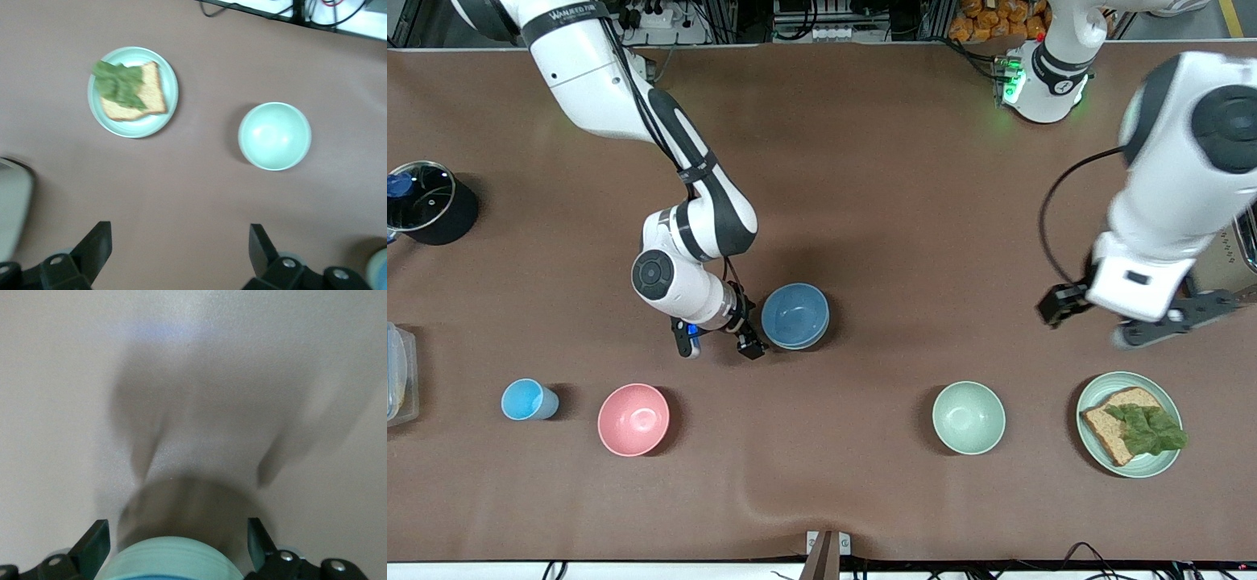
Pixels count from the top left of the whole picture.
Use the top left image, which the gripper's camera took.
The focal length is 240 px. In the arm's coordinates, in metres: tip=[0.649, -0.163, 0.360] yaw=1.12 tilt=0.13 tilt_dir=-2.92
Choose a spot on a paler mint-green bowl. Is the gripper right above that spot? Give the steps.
Paler mint-green bowl: pixel (275, 136)
Going straight down, the gripper lands at: (204, 176)
Offset right in the image ≈ 0.156 m
Offset up in the image ≈ 0.086 m
Image right, in the arm's axes = (cos(yaw), sin(yaw)) = (cos(1.12), sin(1.12)) = (0.436, 0.900)
Image up, in the arm's axes = (-sin(yaw), cos(yaw)) = (-0.900, 0.436)
Move = offset right × image right + offset up × image up = 0.156 × (0.436, 0.900) + 0.086 × (-0.900, 0.436) = (-0.009, 0.178) m
New position = tip + move = (0.649, -0.163) + (-0.009, 0.178) = (0.640, 0.015) m
Distance to move = √((-0.009)² + 0.178²) = 0.178 m
Lined up (within 0.02 m)? 0.178 ≥ 0.02, so no
